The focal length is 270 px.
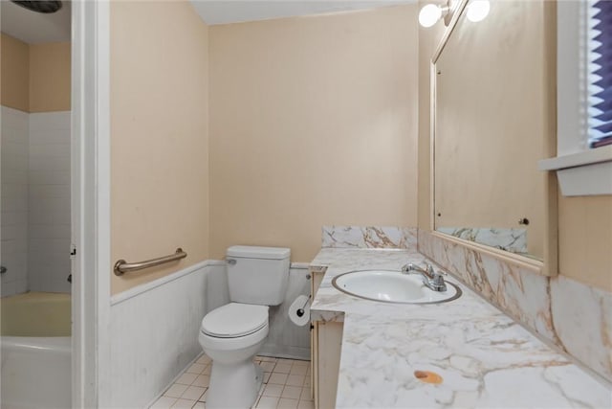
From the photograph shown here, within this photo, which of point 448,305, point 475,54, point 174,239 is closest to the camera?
point 448,305

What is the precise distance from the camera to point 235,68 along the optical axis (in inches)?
77.5

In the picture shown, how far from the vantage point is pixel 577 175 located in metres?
0.50

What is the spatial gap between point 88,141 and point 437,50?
1.69 metres

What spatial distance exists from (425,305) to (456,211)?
0.58 metres

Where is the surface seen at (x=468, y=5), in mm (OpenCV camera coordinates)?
(629, -772, 1037)

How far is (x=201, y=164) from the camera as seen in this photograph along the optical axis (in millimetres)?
1920

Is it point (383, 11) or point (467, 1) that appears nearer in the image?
point (467, 1)

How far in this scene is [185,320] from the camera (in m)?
1.71

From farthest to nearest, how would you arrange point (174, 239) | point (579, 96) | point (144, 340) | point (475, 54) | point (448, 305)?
point (174, 239) > point (144, 340) > point (475, 54) > point (448, 305) > point (579, 96)

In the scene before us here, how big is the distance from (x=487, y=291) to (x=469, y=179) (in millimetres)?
469

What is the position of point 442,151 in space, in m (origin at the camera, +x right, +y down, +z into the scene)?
(0.70, -0.27, 1.37)

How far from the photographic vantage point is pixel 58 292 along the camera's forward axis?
1.97 m

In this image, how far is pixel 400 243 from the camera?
176 cm

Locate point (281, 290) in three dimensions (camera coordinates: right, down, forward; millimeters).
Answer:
(-162, 571, 1773)

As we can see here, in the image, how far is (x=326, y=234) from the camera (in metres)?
1.84

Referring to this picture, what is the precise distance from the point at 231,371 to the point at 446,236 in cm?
127

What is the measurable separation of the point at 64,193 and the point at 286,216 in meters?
1.65

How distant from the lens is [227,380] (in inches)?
54.1

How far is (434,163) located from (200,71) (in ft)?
5.53

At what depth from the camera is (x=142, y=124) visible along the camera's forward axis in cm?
138

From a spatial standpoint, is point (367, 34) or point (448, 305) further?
point (367, 34)
